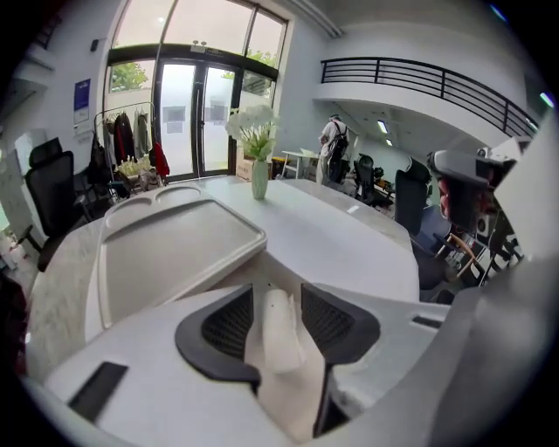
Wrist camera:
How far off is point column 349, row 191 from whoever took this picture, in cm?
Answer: 404.0 centimeters
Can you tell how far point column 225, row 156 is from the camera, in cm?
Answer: 292.9 centimeters
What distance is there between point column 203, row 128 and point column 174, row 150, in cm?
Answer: 75.8 centimeters
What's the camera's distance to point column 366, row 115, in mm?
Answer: 3753 millimeters
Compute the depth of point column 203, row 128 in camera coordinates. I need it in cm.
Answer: 222.6 centimeters
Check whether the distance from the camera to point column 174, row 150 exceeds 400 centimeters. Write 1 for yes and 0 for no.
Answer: 0
